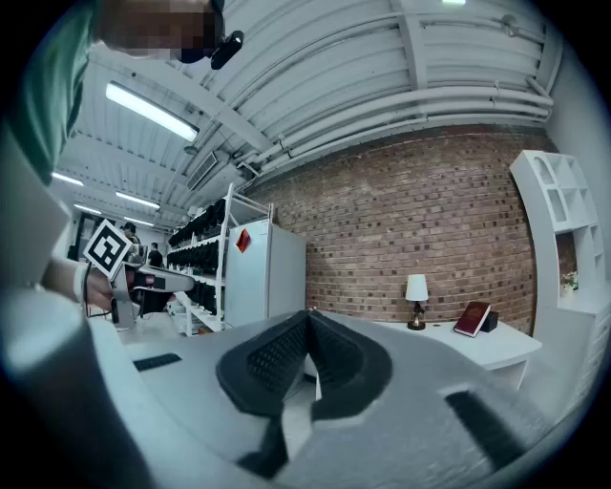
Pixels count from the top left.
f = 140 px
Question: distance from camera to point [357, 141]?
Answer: Depth: 54.7 in.

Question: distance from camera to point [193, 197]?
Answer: Depth: 119.5 in.

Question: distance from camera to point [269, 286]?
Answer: Depth: 37.3 in.

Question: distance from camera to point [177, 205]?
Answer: Depth: 137.4 in.

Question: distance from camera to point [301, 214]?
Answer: Depth: 64.2 in.

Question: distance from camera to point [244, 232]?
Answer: Depth: 42.8 in.

